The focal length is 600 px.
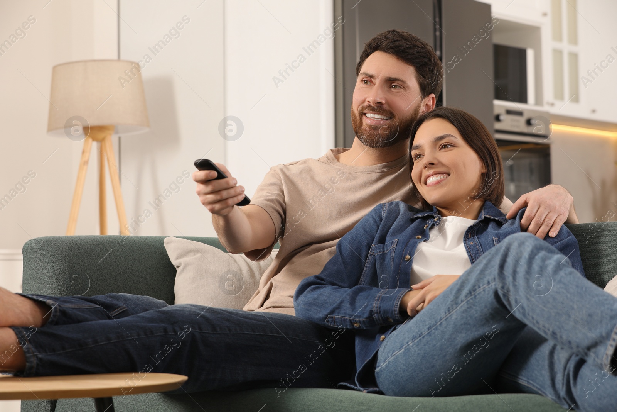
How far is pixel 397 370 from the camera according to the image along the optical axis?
3.32 ft

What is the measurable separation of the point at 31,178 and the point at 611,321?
2630 mm

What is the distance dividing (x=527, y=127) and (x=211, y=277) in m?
2.47

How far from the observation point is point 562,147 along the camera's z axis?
3934 mm

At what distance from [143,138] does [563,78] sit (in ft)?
8.45

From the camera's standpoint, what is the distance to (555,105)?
12.1 feet

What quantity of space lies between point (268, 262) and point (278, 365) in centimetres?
58

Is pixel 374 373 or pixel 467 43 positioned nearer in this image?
pixel 374 373

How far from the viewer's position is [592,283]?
80 centimetres

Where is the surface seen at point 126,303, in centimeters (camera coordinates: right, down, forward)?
(-34, 18, 112)

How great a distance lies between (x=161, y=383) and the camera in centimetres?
83

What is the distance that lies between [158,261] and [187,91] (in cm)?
157

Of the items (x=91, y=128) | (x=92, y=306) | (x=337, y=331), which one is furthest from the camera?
(x=91, y=128)

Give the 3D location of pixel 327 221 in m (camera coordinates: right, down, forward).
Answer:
(0.05, 0.04, 1.49)

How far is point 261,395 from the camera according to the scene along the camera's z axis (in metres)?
1.10

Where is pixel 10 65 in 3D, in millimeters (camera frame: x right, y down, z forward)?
(-1363, -645, 2736)

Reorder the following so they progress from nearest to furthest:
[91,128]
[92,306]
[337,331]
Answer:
1. [92,306]
2. [337,331]
3. [91,128]

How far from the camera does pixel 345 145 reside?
2688 millimetres

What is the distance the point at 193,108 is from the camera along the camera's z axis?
303cm

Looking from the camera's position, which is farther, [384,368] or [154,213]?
[154,213]

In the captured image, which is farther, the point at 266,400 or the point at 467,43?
the point at 467,43

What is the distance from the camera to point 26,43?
9.18 ft

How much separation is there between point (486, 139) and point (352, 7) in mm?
1504
